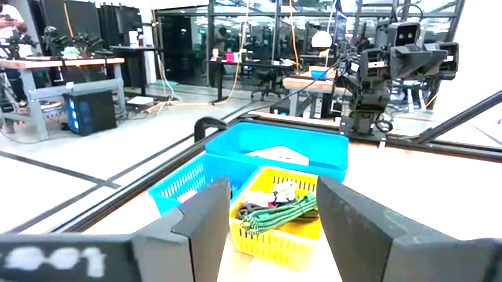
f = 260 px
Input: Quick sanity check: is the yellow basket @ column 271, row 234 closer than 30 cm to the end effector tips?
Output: Yes
